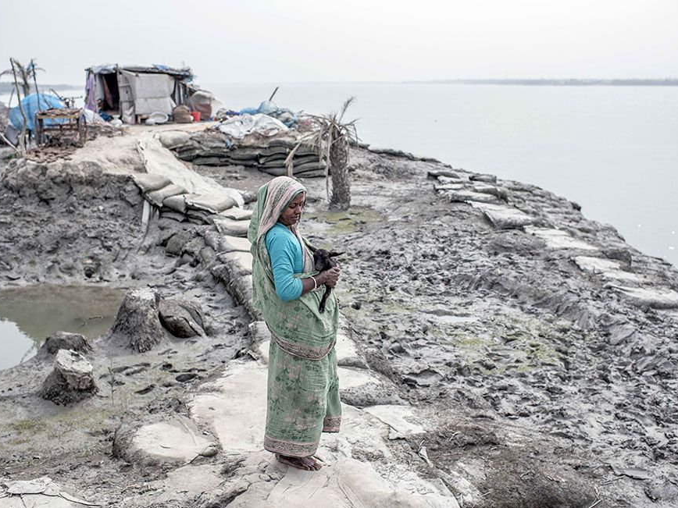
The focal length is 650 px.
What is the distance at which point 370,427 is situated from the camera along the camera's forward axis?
3967mm

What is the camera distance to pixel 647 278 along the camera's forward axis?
7.68 m

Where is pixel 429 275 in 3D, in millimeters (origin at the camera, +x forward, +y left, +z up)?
(7752, -1074, -251)

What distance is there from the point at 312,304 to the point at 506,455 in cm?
170

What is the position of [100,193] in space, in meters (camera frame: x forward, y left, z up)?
(9.82, 3.58, 0.90)

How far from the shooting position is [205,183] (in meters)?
11.4

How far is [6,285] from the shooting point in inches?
316

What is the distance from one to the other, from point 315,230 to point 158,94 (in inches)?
391

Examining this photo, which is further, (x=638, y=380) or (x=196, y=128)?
(x=196, y=128)

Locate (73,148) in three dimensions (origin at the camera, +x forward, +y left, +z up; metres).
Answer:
(10.94, 4.43, 1.76)

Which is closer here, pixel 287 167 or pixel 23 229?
pixel 23 229

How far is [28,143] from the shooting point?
16215mm

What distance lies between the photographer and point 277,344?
3.20 m

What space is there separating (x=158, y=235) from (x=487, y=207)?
5106mm

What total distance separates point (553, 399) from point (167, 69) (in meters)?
16.0

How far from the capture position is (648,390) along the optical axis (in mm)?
4989

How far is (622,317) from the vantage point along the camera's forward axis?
615 cm

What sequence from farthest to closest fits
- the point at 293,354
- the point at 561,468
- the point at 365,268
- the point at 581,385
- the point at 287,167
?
the point at 287,167, the point at 365,268, the point at 581,385, the point at 561,468, the point at 293,354

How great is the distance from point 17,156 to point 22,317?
7846mm

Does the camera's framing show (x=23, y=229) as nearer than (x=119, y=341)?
No

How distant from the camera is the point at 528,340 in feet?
19.6

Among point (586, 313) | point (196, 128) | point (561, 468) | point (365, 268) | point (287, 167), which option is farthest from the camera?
point (196, 128)

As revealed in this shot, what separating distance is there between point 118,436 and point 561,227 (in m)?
7.85
